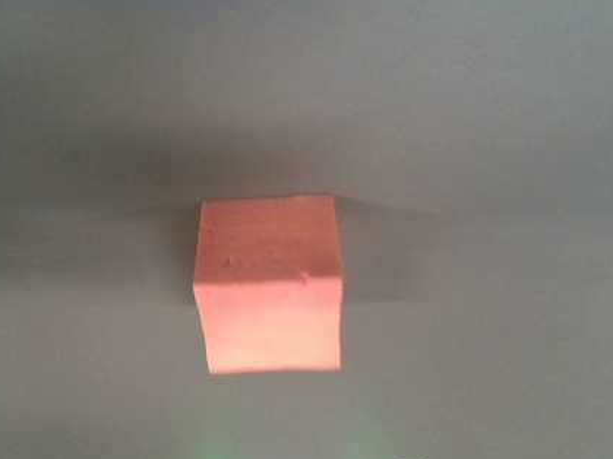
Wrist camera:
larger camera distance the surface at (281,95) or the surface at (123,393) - The surface at (123,393)
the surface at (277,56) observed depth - 9.3 inches
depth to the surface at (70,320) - 12.9 inches
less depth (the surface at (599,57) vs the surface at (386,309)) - The surface at (599,57)
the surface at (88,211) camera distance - 11.0 inches
